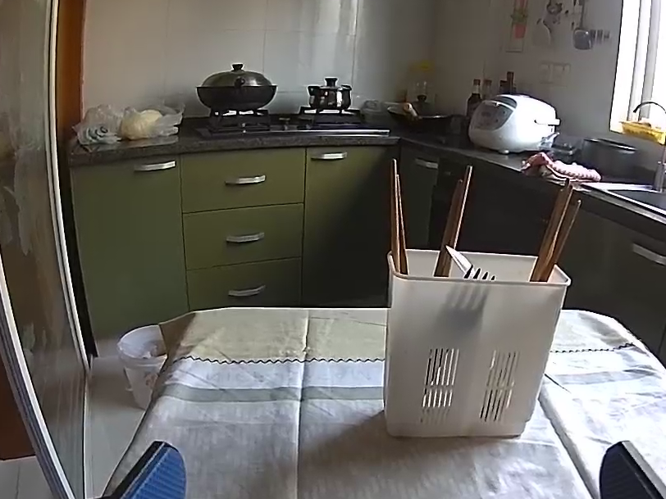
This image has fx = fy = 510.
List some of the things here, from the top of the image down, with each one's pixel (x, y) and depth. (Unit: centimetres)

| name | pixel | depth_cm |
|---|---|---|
| white rice cooker | [502, 123] | 164.9 |
| white trash bin | [142, 351] | 156.3 |
| white plastic utensil holder | [464, 356] | 40.8 |

